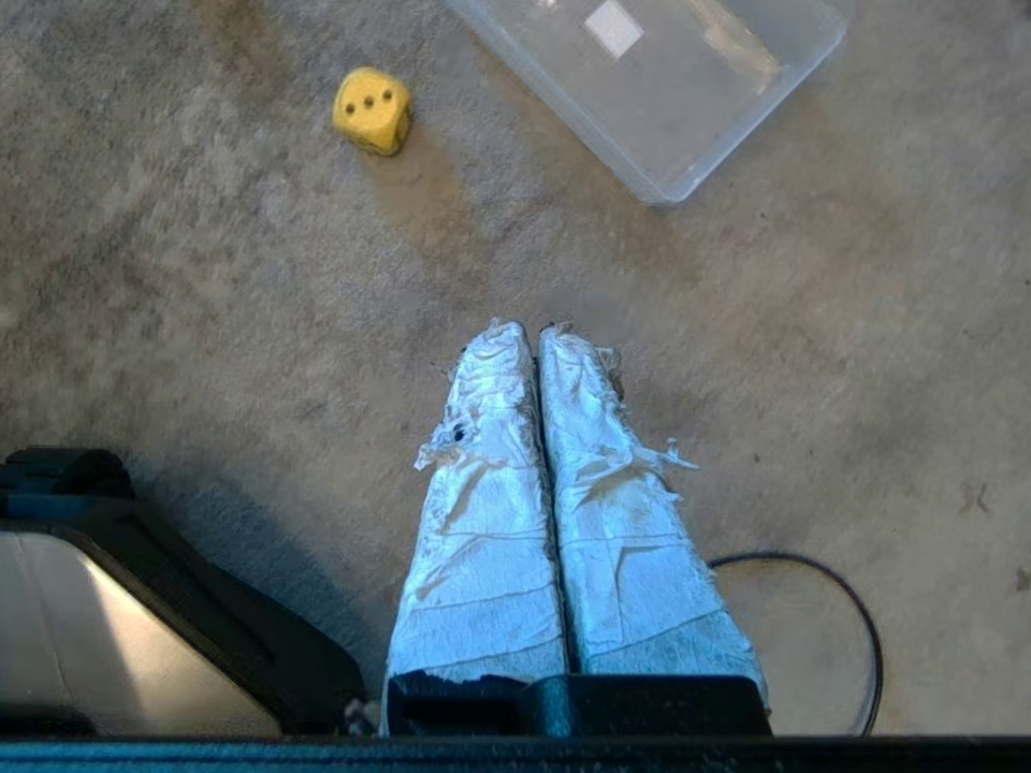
Operator: If this photo were printed on thin paper and viewed through the back against a light, would the wheel at (43,470) appear to the left or right of the yellow die at (372,108)?
Robot: right
Operator: To guide a person at the camera from the wheel at (43,470) to the yellow die at (372,108), do I say go left or right?
Robot: right
